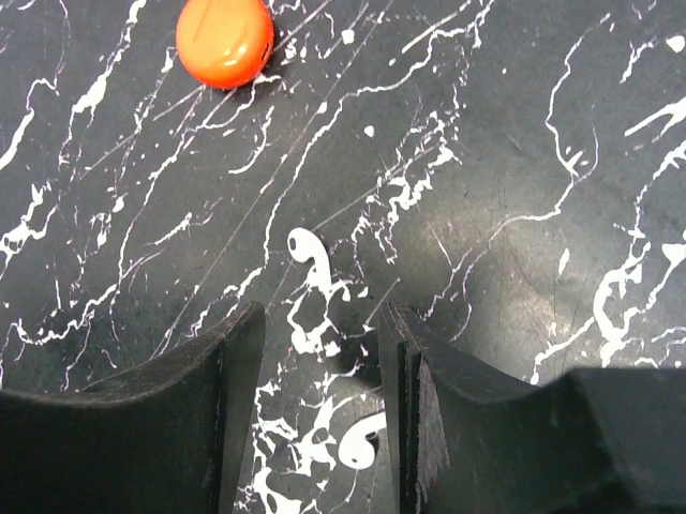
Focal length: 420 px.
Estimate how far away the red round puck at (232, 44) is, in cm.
20.8
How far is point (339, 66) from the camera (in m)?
0.203
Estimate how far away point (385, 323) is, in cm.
13.1
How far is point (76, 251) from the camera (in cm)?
24.3
